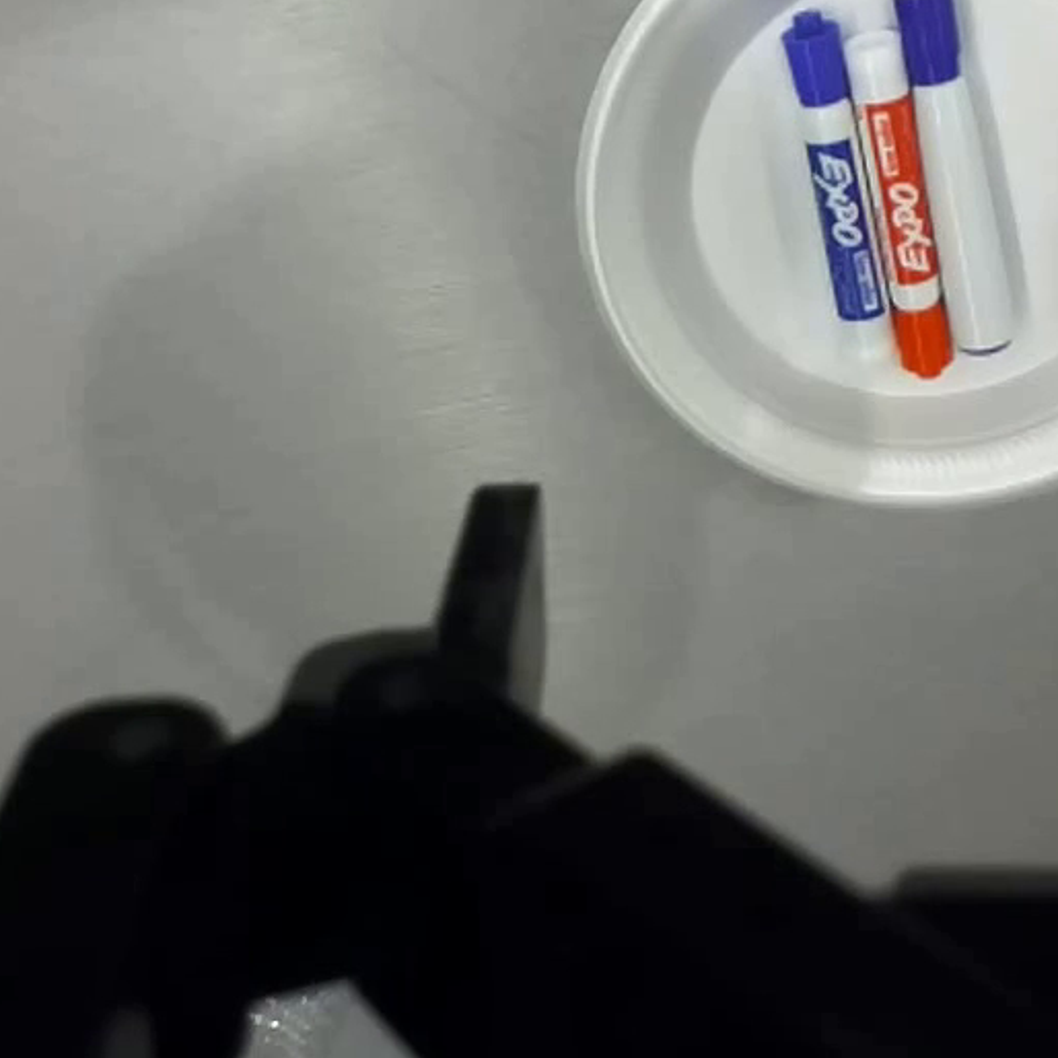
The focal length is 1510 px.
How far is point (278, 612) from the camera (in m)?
0.612
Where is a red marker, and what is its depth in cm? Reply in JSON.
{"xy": [886, 118], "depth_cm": 47.0}
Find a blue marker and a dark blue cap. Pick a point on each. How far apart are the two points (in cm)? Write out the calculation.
Blue marker: at (814, 46), depth ~ 46.2 cm
Dark blue cap: at (923, 1), depth ~ 45.2 cm
Offset in the image plane ~ 3.4 cm
Depth offset = 46.2 - 45.2 = 1.0 cm
Distance = sqrt(offset in the image plane**2 + depth offset**2) = sqrt(3.4**2 + 1.0**2) = 3.5 cm
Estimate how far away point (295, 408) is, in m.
0.565
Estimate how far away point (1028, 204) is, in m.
0.498
